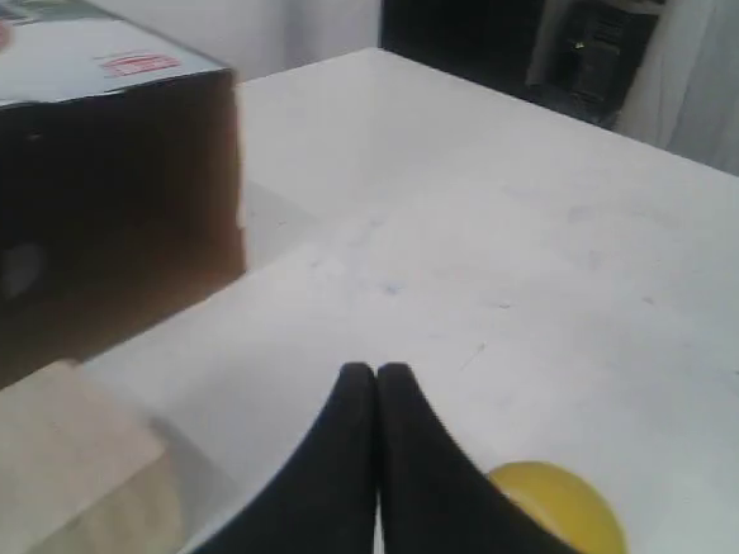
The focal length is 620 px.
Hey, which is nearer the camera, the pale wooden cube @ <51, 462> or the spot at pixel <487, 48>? the pale wooden cube @ <51, 462>
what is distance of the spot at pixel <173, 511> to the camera 224 mm
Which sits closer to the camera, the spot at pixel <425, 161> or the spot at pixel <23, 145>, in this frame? the spot at pixel <23, 145>
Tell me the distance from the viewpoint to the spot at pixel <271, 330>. 337 mm
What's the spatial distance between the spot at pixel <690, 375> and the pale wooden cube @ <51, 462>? 312 mm
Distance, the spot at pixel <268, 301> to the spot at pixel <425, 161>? 226 mm
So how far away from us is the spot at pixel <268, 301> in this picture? 355 mm
